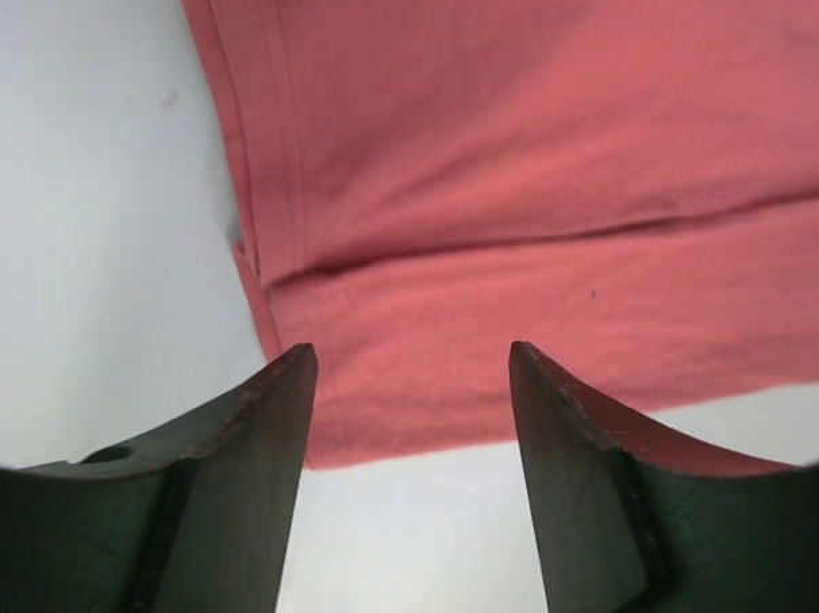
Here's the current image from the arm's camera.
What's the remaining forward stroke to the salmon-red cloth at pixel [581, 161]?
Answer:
110 mm
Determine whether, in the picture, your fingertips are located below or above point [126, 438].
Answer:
above
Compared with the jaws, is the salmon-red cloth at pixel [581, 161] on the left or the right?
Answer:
right
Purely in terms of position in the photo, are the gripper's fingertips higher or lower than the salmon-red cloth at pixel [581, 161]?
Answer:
lower
